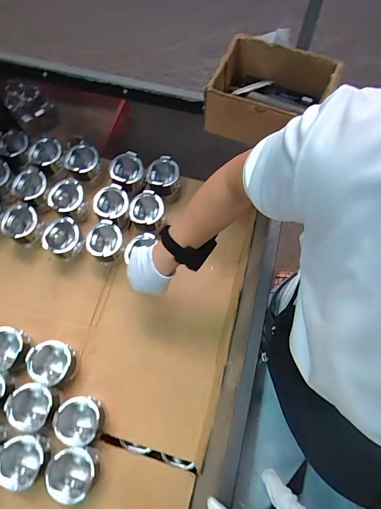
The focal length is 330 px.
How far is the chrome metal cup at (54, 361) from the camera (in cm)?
66.9
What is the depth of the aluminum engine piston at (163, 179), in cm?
81.6
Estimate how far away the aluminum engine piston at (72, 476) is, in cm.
60.3
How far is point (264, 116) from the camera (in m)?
0.53
